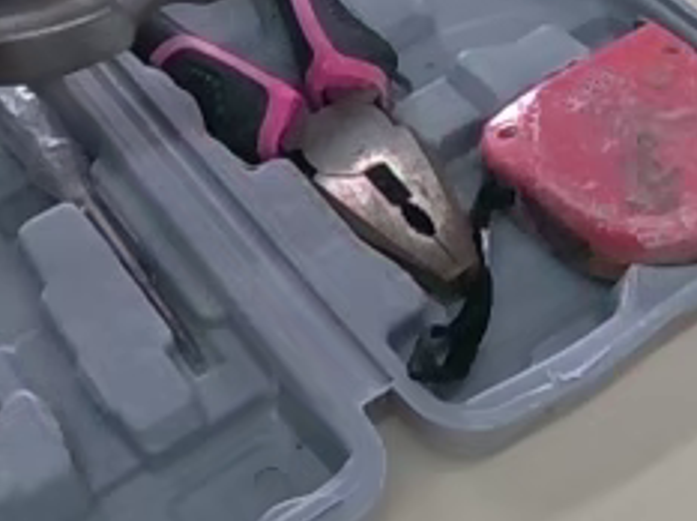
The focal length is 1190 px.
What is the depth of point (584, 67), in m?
0.278
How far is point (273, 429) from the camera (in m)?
0.244
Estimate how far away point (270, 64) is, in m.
0.302
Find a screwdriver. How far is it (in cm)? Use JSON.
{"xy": [22, 118], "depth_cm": 29.2}
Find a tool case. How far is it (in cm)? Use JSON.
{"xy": [124, 504], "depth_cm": 23.9}
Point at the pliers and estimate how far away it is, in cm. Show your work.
Pixel: (321, 118)
Edges: (237, 153), (369, 31)
Apparent size = sqrt((369 - 237)^2 + (153 - 31)^2) = 180 px
Physical size: about 4.5 cm
Distance from the camera = focal length * physical size / apparent size = 1190 * 4.5 / 180 = 29.8 cm
